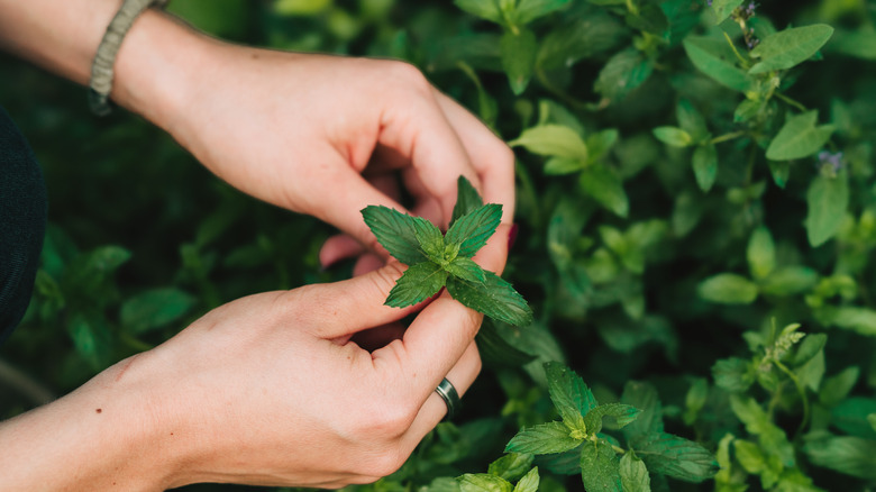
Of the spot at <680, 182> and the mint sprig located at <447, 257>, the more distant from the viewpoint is the spot at <680, 182>.
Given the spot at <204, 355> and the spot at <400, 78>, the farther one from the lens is the spot at <400, 78>.
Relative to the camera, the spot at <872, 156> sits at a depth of 526 mm.
